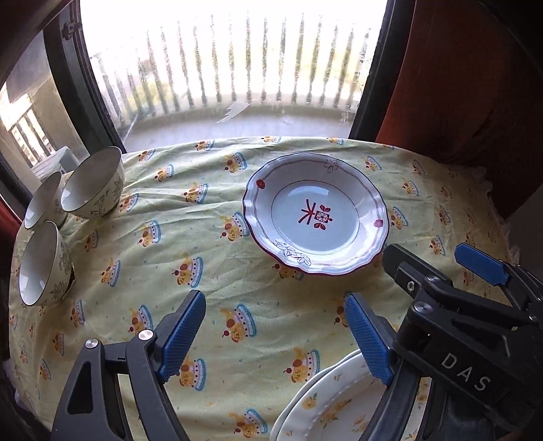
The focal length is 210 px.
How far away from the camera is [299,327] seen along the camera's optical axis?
0.201 m

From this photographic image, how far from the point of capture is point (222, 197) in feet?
0.896

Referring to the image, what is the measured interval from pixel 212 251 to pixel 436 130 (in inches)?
19.06

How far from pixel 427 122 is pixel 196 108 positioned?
78.21 inches

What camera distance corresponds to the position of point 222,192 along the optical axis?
276 mm

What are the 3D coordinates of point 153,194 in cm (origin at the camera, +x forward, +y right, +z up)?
(27.3, -18.1, 6.4)

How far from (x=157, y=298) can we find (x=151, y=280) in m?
0.025

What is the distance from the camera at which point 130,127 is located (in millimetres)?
1545

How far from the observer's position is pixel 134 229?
0.245m

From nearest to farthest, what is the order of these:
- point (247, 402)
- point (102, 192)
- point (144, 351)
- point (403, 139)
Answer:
point (144, 351), point (247, 402), point (102, 192), point (403, 139)

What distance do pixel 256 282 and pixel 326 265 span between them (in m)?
0.077

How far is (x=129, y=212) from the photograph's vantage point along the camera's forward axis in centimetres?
25.6

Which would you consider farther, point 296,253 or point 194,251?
point 194,251

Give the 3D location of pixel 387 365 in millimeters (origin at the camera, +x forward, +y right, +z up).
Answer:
(62, 45, -51)

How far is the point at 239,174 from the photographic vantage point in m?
0.297

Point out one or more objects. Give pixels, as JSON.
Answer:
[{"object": "balcony window", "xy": [234, 68]}]

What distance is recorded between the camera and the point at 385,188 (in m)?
0.300

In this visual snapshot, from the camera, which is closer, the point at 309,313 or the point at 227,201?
the point at 309,313
